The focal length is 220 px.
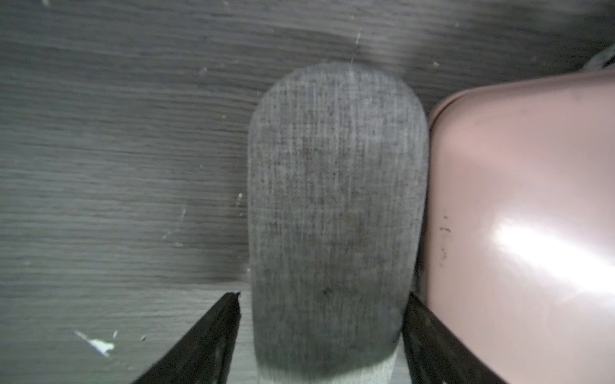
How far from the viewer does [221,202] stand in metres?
0.09

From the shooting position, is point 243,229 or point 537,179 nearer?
point 537,179

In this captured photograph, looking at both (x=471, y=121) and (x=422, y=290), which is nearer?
(x=471, y=121)

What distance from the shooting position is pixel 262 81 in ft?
0.25

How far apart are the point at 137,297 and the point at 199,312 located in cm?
2.8

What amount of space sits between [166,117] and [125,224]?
0.154 ft

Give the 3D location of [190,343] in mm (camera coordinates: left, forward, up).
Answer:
(40, 69, -48)

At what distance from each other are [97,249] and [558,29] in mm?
202

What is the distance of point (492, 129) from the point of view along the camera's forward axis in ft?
0.20

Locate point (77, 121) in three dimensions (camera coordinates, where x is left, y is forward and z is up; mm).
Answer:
(83, 76, 21)

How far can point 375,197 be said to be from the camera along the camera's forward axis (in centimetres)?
6.3

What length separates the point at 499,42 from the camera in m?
0.08

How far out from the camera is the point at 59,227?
0.09 metres

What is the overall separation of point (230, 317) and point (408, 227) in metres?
0.08

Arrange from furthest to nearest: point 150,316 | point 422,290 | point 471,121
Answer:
point 150,316
point 422,290
point 471,121

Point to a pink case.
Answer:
[519,216]

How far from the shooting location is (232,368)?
120 mm

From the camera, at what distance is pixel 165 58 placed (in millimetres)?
72

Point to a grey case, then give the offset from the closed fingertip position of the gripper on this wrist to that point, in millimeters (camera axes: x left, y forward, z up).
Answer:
(336, 182), offset (-6, -35, 51)
